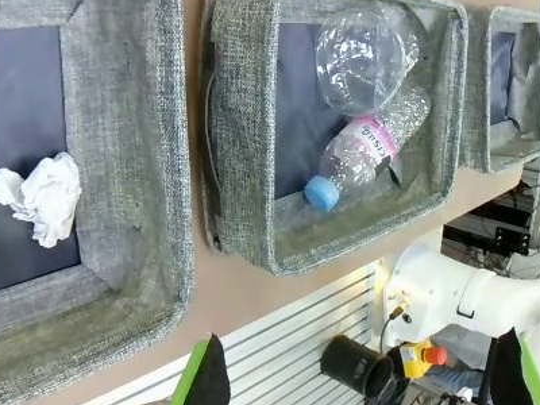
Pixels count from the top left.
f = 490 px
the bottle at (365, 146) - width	5.3 centimetres.
